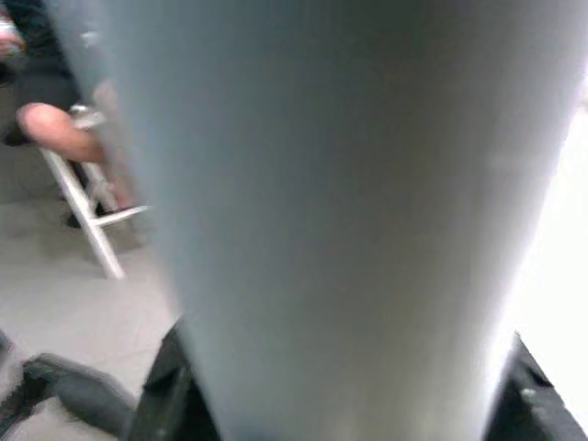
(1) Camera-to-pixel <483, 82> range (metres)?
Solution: 0.045 m
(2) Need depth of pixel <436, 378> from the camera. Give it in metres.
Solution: 0.061 m
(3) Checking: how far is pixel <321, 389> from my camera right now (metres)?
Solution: 0.062 m
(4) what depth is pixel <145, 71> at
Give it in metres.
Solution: 0.049 m
